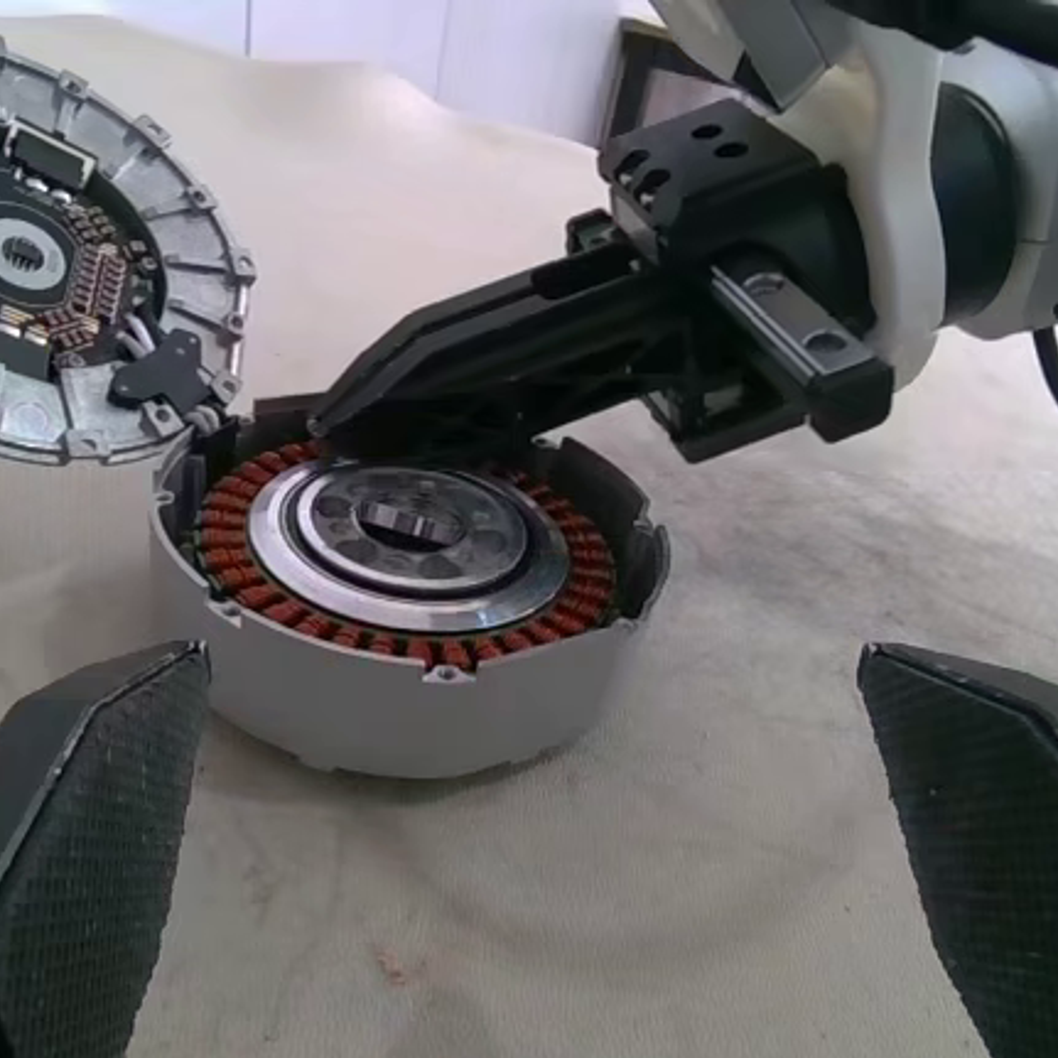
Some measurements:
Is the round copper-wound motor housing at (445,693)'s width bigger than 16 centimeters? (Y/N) N
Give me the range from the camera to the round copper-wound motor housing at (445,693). 0.151 meters
